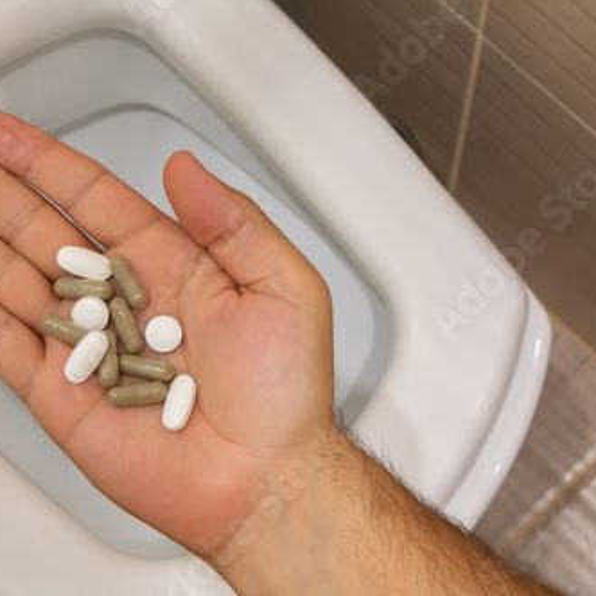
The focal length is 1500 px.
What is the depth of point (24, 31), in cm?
61.7
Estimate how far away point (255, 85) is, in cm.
60.5
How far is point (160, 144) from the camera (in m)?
0.695
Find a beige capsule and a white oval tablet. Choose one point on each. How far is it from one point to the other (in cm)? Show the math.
Beige capsule: pixel (137, 394), depth ≈ 56.1 cm
White oval tablet: pixel (178, 403), depth ≈ 55.2 cm
Gap in the image plane ≈ 1.6 cm
Depth gap = 56.1 − 55.2 = 0.9 cm
Straight-line distance = √(gap in the image plane² + depth gap²) = √(1.6² + 0.9²) = 1.8 cm
